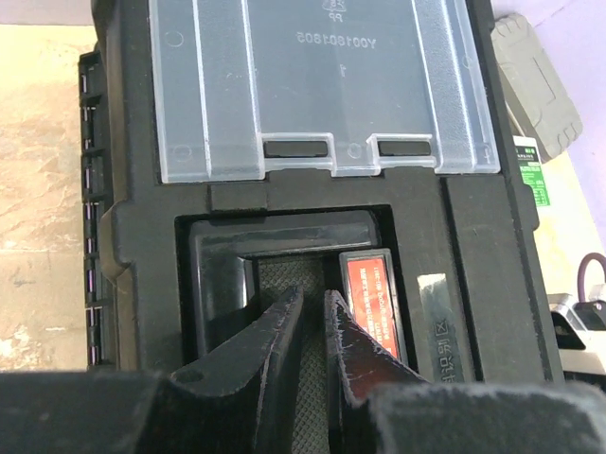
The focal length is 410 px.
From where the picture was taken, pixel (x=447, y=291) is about 6 inches away.
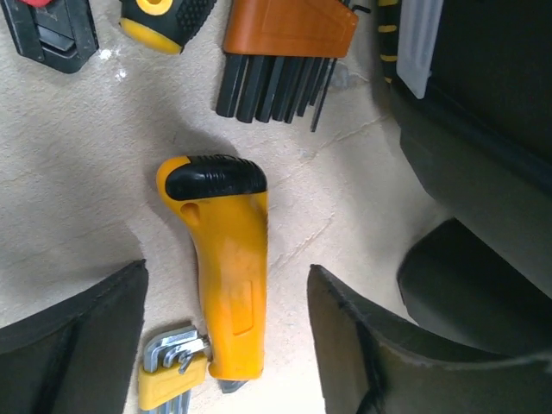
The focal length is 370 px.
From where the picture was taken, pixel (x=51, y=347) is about 3 inches away.
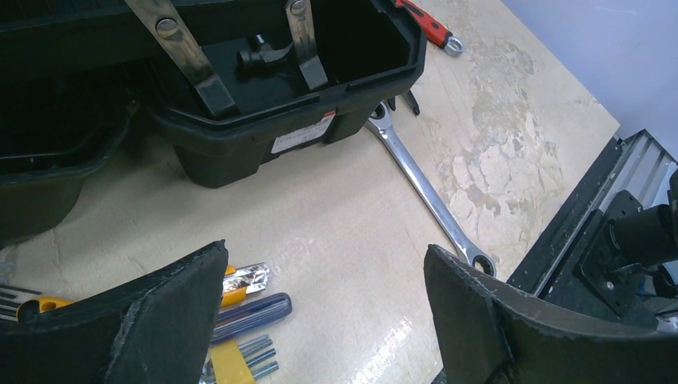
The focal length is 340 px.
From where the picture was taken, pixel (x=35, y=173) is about 5 inches away.
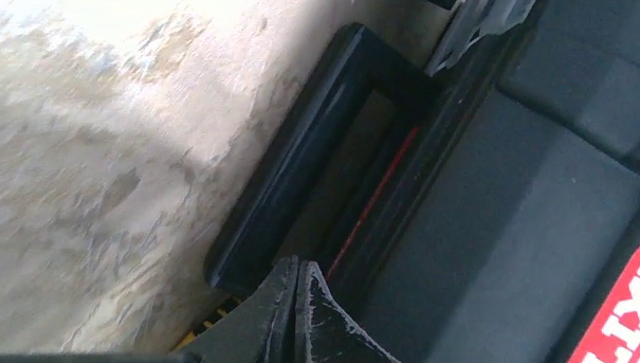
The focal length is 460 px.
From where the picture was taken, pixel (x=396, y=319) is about 5 inches away.
